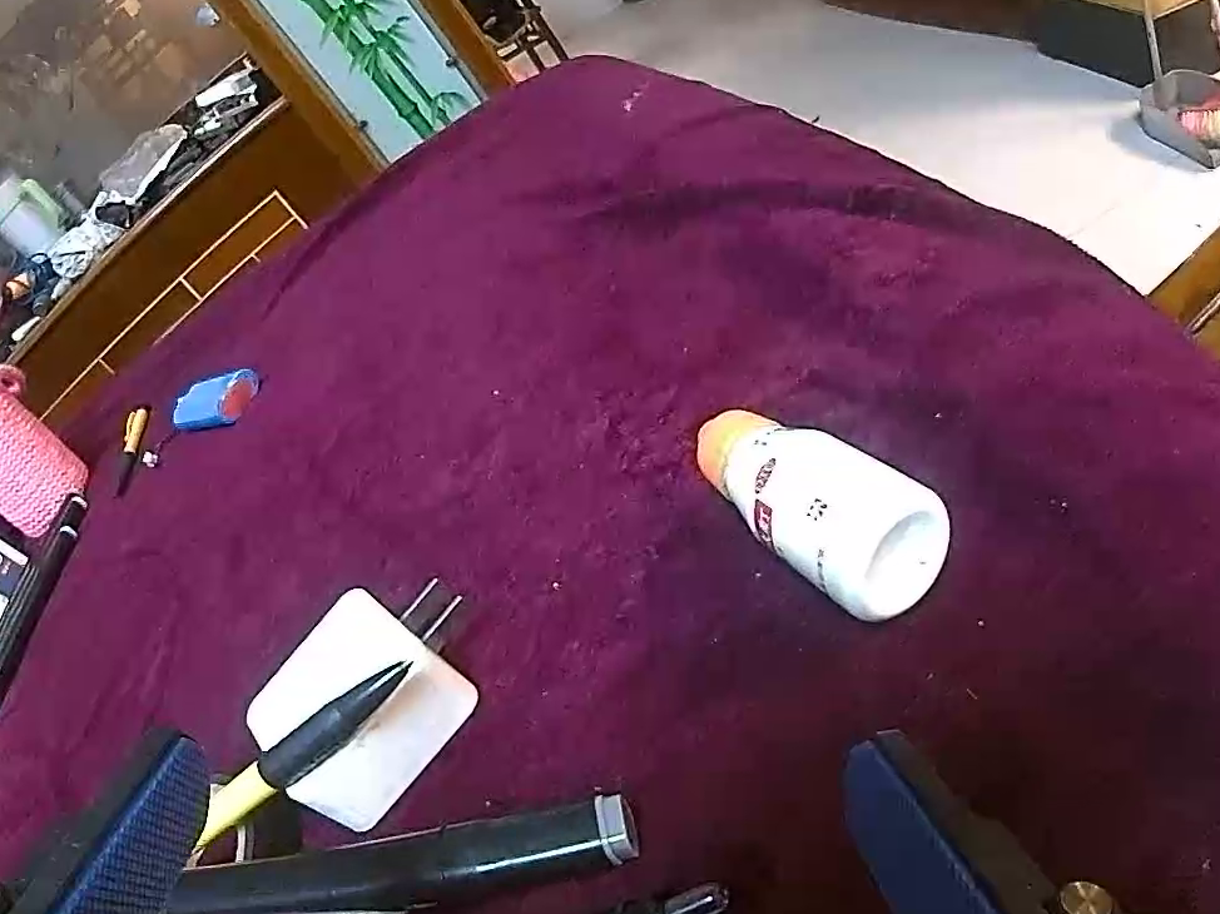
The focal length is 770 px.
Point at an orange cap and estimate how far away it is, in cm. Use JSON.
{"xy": [727, 445], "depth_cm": 17.0}
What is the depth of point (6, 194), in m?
1.097
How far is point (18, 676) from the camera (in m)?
0.390
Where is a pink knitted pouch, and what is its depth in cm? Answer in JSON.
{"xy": [3, 448], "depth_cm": 47.6}
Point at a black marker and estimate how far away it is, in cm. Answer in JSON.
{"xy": [410, 869], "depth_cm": 14.1}
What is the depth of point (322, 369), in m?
0.393
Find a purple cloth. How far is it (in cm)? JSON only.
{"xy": [1163, 649], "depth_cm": 9.8}
